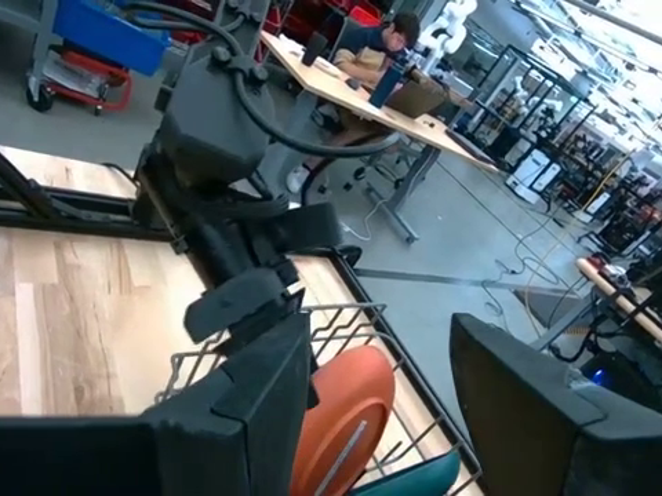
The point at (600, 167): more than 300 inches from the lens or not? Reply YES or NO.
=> NO
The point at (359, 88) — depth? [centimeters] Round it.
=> Its depth is about 266 centimeters.
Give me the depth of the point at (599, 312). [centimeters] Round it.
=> Somewhere near 244 centimeters.
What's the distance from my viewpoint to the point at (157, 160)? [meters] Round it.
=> 0.30 meters or so.
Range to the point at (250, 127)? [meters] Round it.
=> Maybe 0.28 meters.
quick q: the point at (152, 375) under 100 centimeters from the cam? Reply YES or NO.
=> YES
